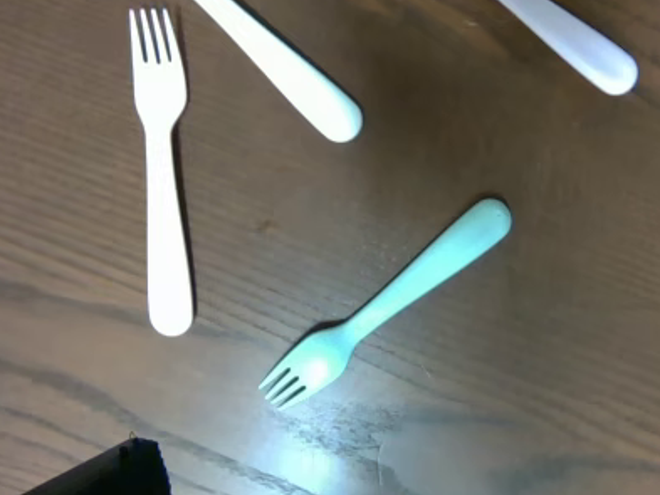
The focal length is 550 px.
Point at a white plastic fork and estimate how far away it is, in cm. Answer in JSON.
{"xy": [313, 366], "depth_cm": 27.8}
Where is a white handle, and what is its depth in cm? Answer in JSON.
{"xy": [481, 227], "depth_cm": 28.2}
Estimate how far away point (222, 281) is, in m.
0.285
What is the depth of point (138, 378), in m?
0.288
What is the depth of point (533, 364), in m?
0.293
